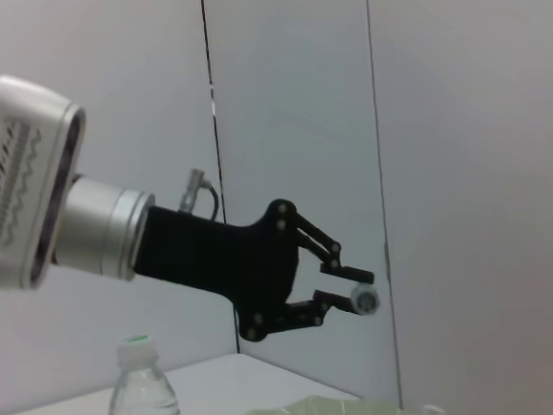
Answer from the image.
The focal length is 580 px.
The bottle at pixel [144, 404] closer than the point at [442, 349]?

yes

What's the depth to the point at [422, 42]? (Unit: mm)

Around 618mm.

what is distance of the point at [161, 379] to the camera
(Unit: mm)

The point at [161, 379] sits about 480mm away.

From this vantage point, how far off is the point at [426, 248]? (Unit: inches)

Approximately 25.1in.

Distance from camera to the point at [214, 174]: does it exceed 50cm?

yes

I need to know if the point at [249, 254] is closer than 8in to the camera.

no

